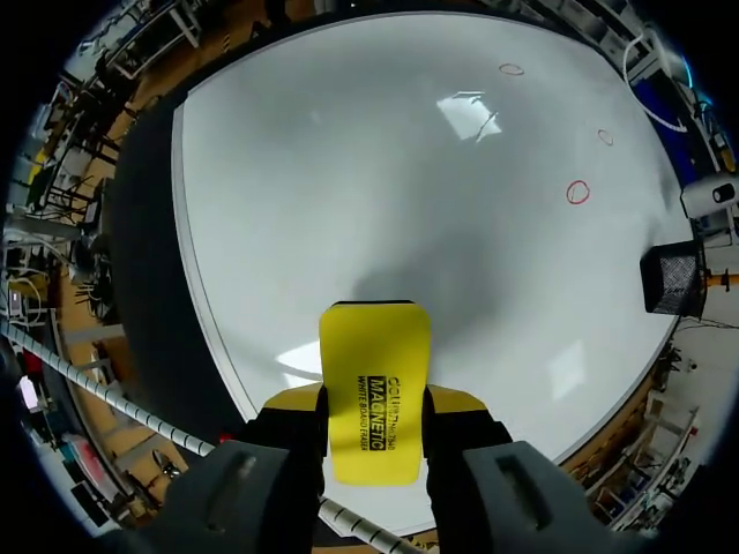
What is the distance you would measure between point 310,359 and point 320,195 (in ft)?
0.38

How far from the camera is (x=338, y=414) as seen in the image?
0.304 feet

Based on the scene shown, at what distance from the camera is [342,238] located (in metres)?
0.16

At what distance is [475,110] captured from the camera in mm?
164

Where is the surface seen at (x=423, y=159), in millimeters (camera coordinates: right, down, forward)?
(36, -92, 163)

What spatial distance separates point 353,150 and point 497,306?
15.6 centimetres

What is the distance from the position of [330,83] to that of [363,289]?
0.625ft

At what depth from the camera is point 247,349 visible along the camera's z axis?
0.16 metres

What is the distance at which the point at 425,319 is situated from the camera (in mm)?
94

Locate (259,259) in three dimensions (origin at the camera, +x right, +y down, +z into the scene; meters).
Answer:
(-0.085, -0.017, 0.163)

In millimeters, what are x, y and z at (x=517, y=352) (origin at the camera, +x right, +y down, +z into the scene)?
(110, 54, 159)

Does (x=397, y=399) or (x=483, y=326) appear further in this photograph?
(x=483, y=326)

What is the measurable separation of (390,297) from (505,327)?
0.291ft

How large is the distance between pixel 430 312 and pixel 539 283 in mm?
94

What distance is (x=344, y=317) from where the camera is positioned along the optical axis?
9.2 cm

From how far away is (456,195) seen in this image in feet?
0.53

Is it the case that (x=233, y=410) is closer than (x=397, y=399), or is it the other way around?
(x=397, y=399)

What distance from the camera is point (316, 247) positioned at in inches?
6.39

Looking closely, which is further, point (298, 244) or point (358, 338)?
point (298, 244)

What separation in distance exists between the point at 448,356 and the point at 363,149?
163 millimetres

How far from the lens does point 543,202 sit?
0.530 feet
